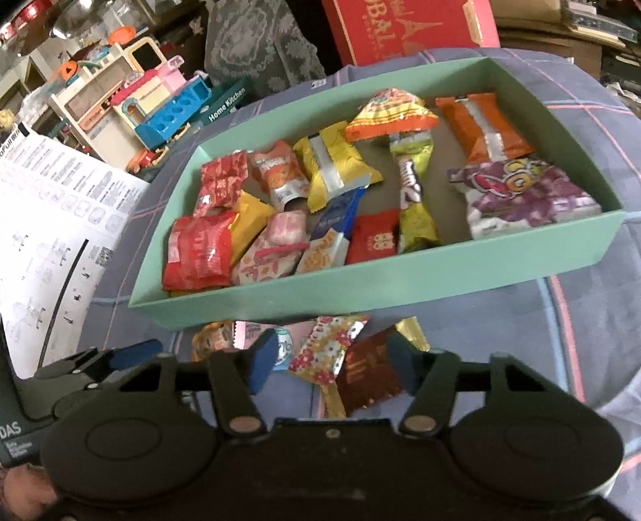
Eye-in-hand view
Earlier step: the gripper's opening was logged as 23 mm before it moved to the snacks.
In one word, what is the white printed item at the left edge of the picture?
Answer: Paper
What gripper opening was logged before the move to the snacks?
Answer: The logged gripper opening was 23 mm.
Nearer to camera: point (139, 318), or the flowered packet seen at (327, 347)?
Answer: The flowered packet seen at (327, 347).
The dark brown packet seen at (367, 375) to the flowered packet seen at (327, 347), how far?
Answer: 0.030m.
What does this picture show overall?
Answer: A black gripper is in front of an open box of colourful wrapped snacks on a checked cloth, with a few more packets lying outside the box.
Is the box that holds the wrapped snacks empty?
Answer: No, it has many colourful packets in it.
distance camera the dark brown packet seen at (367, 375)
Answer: 0.169m.
